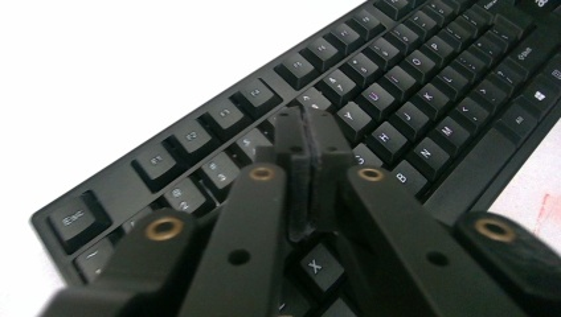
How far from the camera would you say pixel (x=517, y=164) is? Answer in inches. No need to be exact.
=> 6
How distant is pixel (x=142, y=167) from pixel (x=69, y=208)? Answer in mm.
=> 31
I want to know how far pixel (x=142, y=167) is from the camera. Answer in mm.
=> 123
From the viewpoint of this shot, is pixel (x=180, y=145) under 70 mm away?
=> Nope
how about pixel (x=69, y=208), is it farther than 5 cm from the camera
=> Yep
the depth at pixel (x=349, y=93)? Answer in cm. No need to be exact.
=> 15
